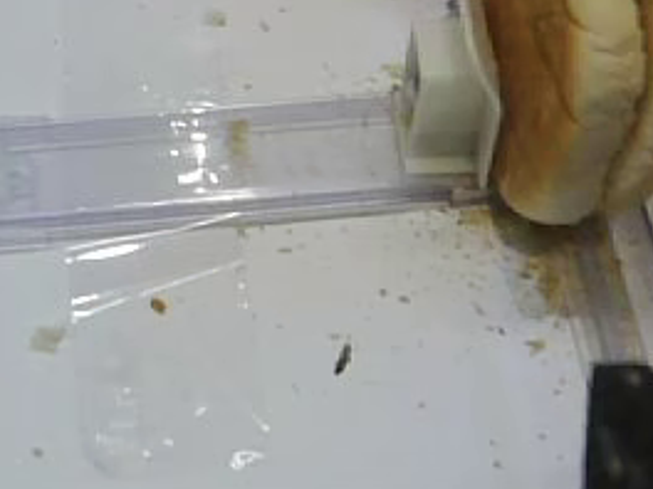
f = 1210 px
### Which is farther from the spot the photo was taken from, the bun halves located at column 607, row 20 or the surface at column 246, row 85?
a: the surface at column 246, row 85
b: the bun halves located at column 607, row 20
a

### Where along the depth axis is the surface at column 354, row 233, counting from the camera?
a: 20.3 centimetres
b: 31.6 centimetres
b

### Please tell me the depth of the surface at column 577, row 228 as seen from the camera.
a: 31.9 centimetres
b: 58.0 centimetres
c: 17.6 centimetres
a

